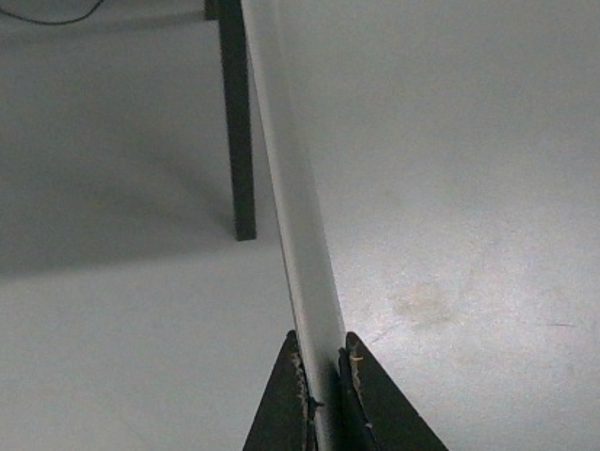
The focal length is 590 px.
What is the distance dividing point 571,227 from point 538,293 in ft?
0.053

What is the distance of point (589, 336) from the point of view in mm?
108

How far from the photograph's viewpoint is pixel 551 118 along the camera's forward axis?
129 mm

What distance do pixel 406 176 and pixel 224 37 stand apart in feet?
2.293

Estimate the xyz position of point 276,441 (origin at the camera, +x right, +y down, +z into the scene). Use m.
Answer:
(-0.003, 0.027, 0.073)

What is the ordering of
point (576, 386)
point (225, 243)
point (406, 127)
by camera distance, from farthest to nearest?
point (225, 243) > point (406, 127) > point (576, 386)

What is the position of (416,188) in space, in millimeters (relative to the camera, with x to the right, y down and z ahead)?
(23, -8, 120)

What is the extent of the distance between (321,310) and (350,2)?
8.0 centimetres

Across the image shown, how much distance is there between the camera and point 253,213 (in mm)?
991

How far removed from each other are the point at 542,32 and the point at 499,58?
14 millimetres

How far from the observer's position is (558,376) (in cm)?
10.5

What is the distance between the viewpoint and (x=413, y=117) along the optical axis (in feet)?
0.419

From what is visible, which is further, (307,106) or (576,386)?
(307,106)

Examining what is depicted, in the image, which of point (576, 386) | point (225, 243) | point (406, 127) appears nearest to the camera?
point (576, 386)

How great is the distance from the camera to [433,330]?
0.107 m

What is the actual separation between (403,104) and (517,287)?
0.046 metres

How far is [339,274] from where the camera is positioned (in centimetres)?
11.0

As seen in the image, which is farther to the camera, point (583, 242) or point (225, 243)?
point (225, 243)

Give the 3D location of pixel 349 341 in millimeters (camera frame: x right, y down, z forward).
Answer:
(7, 17, 90)

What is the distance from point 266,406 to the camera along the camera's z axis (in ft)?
0.258

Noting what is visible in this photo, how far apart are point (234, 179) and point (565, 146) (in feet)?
2.706

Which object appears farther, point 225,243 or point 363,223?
point 225,243

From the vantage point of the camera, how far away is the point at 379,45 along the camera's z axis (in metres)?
0.136
